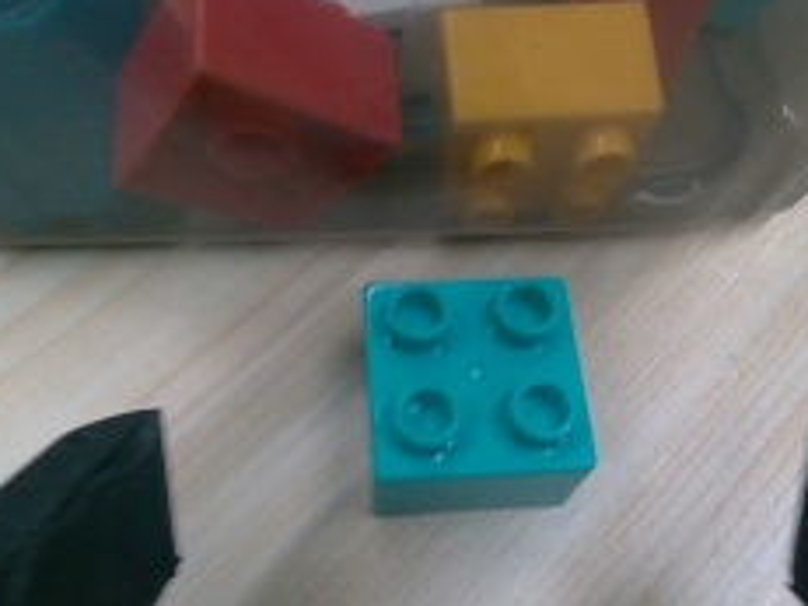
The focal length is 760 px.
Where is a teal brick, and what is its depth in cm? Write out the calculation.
Position in the image: (477, 394)
Opposite edges: (474, 281), (485, 505)
Size in the image = sqrt((485 - 474)^2 + (505 - 281)^2) = 224 px
Physical size: about 3.4 cm
Depth = focal length * physical size / size in the image = 760 * 3.4 / 224 = 11.5 cm
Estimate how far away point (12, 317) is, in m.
0.13
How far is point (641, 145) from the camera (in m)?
0.12
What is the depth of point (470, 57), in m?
0.10
